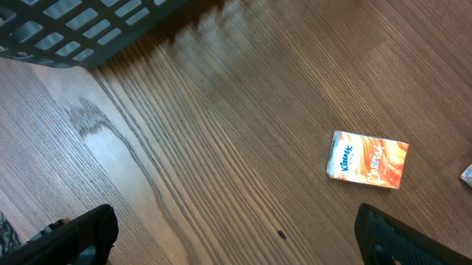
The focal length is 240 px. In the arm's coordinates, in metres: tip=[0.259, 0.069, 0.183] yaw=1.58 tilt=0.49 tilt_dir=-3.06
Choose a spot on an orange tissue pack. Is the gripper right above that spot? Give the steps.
Orange tissue pack: at (366, 161)
Where the gripper would land: (241, 167)
Gap right in the image ≈ 0.133 m
Gap up in the image ≈ 0.011 m
Image right, in the arm's axes = (cos(yaw), sin(yaw)) = (cos(1.58), sin(1.58)) = (-0.009, 1.000)
Image up, in the arm's axes = (-sin(yaw), cos(yaw)) = (-1.000, -0.009)
Move = gap right × image right + gap up × image up = 0.133 × (-0.009, 1.000) + 0.011 × (-1.000, -0.009) = (-0.012, 0.133) m
New position = tip + move = (0.259, 0.069) + (-0.012, 0.133) = (0.247, 0.202) m
Length of the move = √((-0.012)² + 0.133²) = 0.134 m
Lined up (within 0.02 m)? 0.134 ≥ 0.02, so no
